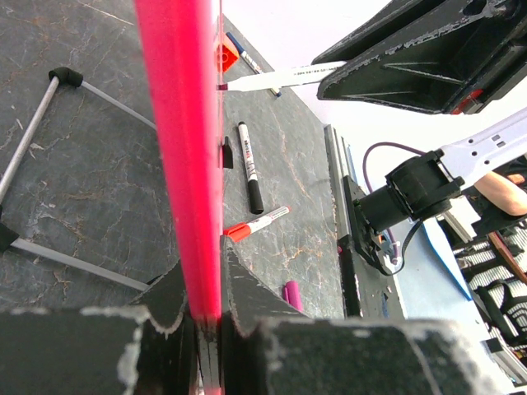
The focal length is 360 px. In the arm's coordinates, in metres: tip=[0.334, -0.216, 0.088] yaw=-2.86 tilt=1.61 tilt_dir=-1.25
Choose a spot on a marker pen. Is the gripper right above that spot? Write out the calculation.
Marker pen: pixel (244, 230)
Spot straight below the gripper: (112, 314)
Gap right in the picture ≈ 0.107 m
Gap up in the picture ≈ 0.110 m
Picture right, in the arm's axes = (cos(yaw), sin(yaw)) = (cos(-2.86), sin(-2.86)) = (-0.961, -0.278)
Picture up, in the arm's axes = (-sin(yaw), cos(yaw)) = (0.278, -0.961)
Move = gap right × picture right + gap up × picture up = 0.107 × (-0.961, -0.278) + 0.110 × (0.278, -0.961) = (-0.072, -0.135) m
Goal = tip + move = (0.334, -0.216) + (-0.072, -0.135) = (0.262, -0.351) m
Length of the move = √((-0.072)² + (-0.135)²) = 0.153 m
Lined up (within 0.02 m)? 0.153 ≥ 0.02, so no
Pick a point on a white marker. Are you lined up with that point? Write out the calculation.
White marker: pixel (307, 74)
Spot straight below the gripper: (112, 314)
Gap right in the picture ≈ 0.029 m
Gap up in the picture ≈ 0.102 m
Picture right, in the arm's axes = (cos(yaw), sin(yaw)) = (cos(-2.86), sin(-2.86)) = (-0.961, -0.278)
Picture up, in the arm's axes = (-sin(yaw), cos(yaw)) = (0.278, -0.961)
Move = gap right × picture right + gap up × picture up = 0.029 × (-0.961, -0.278) + 0.102 × (0.278, -0.961) = (0.000, -0.106) m
Goal = tip + move = (0.334, -0.216) + (0.000, -0.106) = (0.334, -0.322) m
Length of the move = √(0.000² + (-0.106)²) = 0.106 m
Lined up (within 0.02 m)? 0.106 ≥ 0.02, so no
